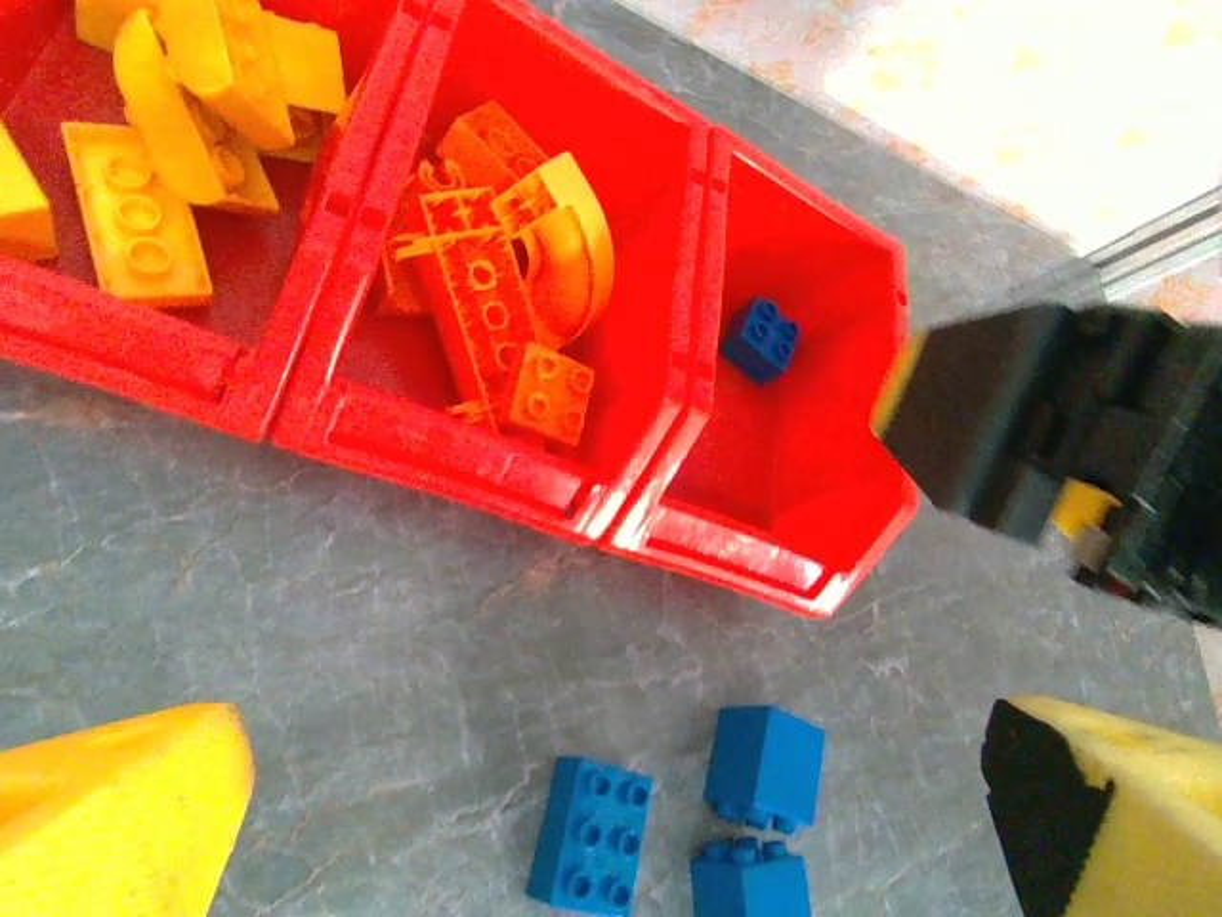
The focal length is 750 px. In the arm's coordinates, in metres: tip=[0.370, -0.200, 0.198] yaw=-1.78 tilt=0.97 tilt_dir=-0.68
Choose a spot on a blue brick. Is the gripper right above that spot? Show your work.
Blue brick: pixel (592, 835)
Where the gripper would land: (297, 750)
Error right in the picture ~ 0.097 m
Error up in the picture ~ -0.027 m
Picture right, in the arm's axes = (cos(yaw), sin(yaw)) = (cos(-1.78), sin(-1.78)) = (-0.208, -0.978)
Picture up, in the arm's axes = (-sin(yaw), cos(yaw)) = (0.978, -0.208)
Move = error right * picture right + error up * picture up = 0.097 * (-0.208, -0.978) + (-0.027) * (0.978, -0.208) = (-0.047, -0.089) m
Target = tip + move = (0.370, -0.200) + (-0.047, -0.089) = (0.323, -0.289) m
Distance to move = sqrt((-0.047)**2 + (-0.089)**2) = 0.101 m
Lined up (within 0.02 m)? 0.101 >= 0.02, so no
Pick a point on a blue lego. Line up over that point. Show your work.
Blue lego: pixel (766, 765)
Where the gripper would land: (297, 750)
Error right in the picture ~ 0.168 m
Error up in the picture ~ -0.005 m
Picture right, in the arm's axes = (cos(yaw), sin(yaw)) = (cos(-1.78), sin(-1.78)) = (-0.208, -0.978)
Picture up, in the arm's axes = (-sin(yaw), cos(yaw)) = (0.978, -0.208)
Move = error right * picture right + error up * picture up = 0.168 * (-0.208, -0.978) + (-0.005) * (0.978, -0.208) = (-0.040, -0.163) m
Target = tip + move = (0.370, -0.200) + (-0.040, -0.163) = (0.330, -0.363) m
Distance to move = sqrt((-0.040)**2 + (-0.163)**2) = 0.168 m
Already lined up (within 0.02 m)? 0.168 >= 0.02, so no
